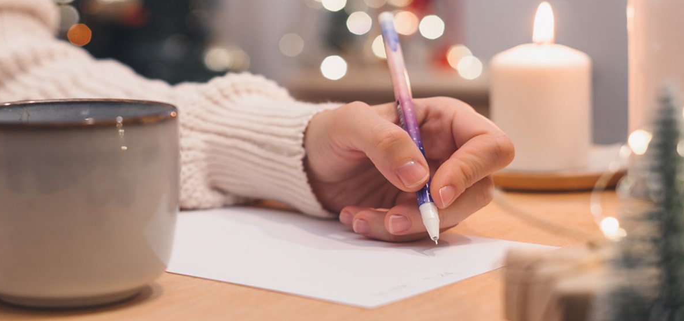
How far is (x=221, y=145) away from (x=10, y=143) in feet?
1.24

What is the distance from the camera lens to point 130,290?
0.37 metres

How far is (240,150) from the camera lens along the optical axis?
70 centimetres

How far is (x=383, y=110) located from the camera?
60 cm

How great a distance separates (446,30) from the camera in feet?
7.05

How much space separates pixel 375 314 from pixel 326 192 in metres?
0.28

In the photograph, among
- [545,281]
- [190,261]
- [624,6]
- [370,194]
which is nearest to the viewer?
[545,281]

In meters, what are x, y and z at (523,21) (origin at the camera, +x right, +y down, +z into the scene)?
(0.49, -0.38, 2.01)

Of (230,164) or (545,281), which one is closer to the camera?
(545,281)

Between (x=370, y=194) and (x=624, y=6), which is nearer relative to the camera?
(x=370, y=194)

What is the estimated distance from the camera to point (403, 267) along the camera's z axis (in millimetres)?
447

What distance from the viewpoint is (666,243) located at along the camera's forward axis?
0.75 ft

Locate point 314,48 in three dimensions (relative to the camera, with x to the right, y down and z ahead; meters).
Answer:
(-0.09, -0.36, 2.39)

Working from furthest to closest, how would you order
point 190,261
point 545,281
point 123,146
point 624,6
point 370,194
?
1. point 624,6
2. point 370,194
3. point 190,261
4. point 123,146
5. point 545,281

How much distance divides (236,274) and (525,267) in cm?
20

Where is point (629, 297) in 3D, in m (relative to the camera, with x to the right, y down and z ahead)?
(0.09, 0.04, 0.24)

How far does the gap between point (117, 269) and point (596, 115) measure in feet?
5.77

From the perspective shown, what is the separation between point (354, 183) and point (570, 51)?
30 cm

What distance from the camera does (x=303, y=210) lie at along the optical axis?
64cm

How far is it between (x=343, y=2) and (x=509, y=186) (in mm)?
1556

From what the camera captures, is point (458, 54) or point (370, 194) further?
point (458, 54)

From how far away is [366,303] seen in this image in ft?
1.21

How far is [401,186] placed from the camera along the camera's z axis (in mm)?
512
